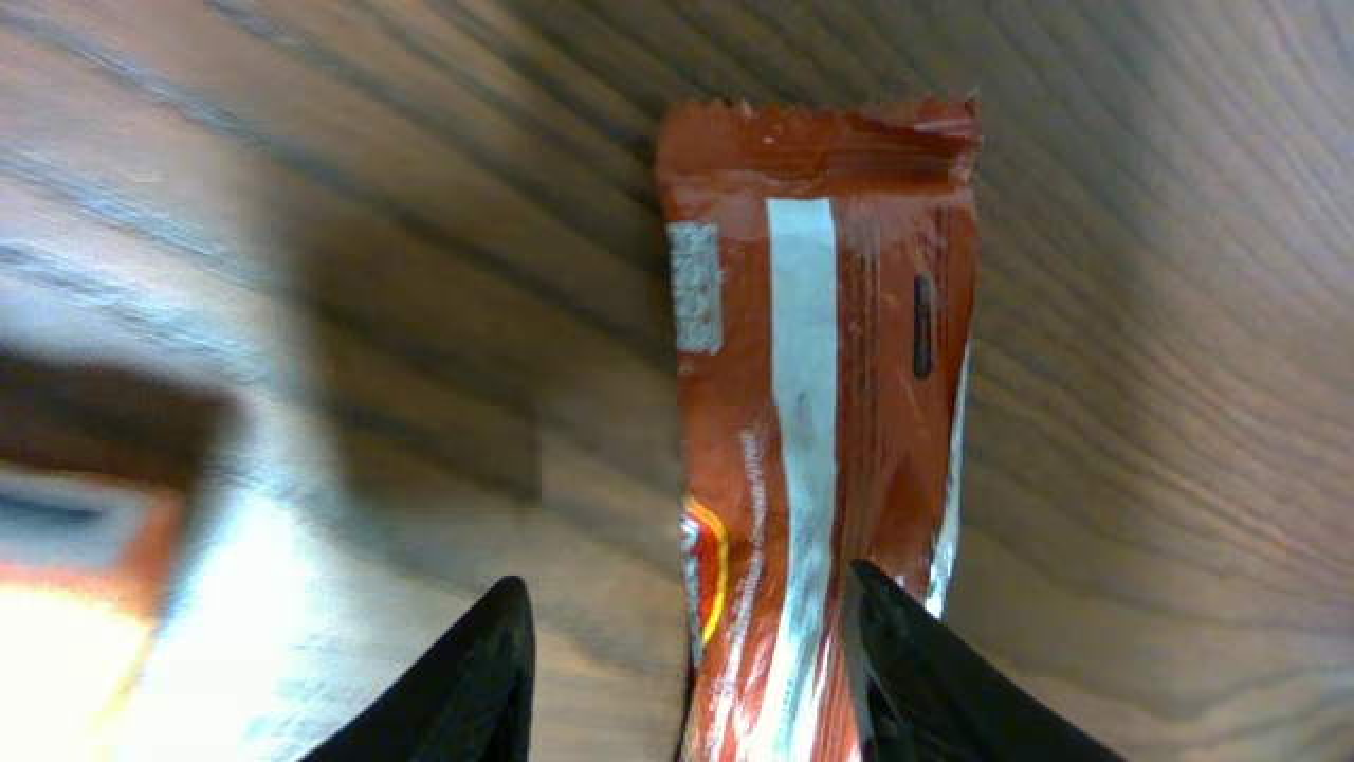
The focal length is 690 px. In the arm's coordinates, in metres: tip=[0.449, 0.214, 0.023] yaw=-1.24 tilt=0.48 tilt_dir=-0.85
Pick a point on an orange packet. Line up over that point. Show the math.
Orange packet: pixel (815, 197)
Going straight down, the gripper lands at: (606, 548)
Gap right in the image ≈ 0.032 m
Gap up in the image ≈ 0.058 m
Image right, in the arm's axes = (cos(yaw), sin(yaw)) = (cos(-1.24), sin(-1.24)) = (0.325, -0.946)
Image up, in the arm's axes = (-sin(yaw), cos(yaw)) = (0.946, 0.325)
Move = gap right · image right + gap up · image up = 0.032 · (0.325, -0.946) + 0.058 · (0.946, 0.325) = (0.065, -0.011) m
Goal = tip + move = (0.449, 0.214) + (0.065, -0.011) = (0.514, 0.203) m
Distance to move = √(0.065² + (-0.011)²) = 0.066 m
Already lined up (within 0.02 m)? 0.066 ≥ 0.02, so no
